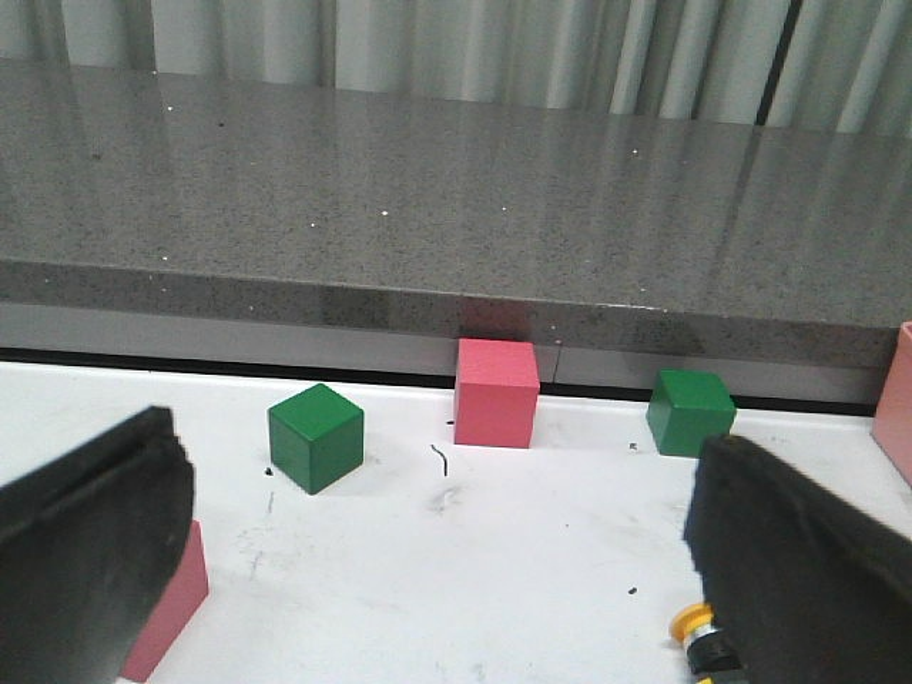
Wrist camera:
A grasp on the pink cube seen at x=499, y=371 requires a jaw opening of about 58 mm.
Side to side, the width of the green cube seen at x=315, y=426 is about 74 mm.
